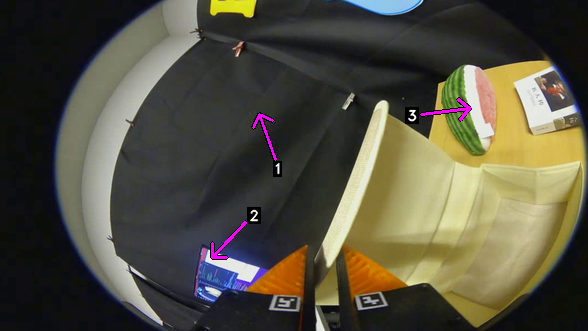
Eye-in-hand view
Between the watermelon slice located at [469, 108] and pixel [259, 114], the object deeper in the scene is pixel [259, 114].
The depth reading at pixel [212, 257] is 56.9 centimeters.
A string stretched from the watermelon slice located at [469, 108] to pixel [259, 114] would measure 89.5 centimeters.
